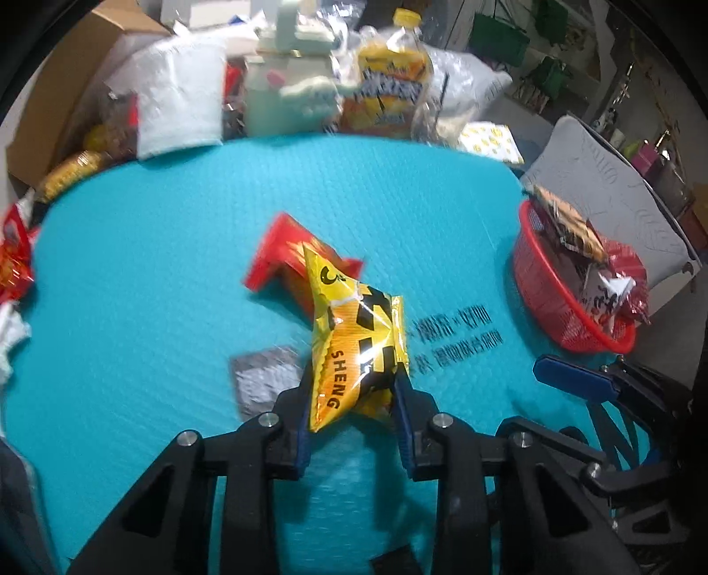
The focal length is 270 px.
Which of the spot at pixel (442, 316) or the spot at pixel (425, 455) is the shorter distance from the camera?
the spot at pixel (425, 455)
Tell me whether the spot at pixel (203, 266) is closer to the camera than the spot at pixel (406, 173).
yes
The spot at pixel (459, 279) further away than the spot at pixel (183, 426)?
yes
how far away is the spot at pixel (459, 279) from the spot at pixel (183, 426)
about 21.3 centimeters
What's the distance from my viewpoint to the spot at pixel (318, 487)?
about 10.9 centimeters
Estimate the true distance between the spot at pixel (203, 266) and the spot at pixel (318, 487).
about 14.5 centimeters
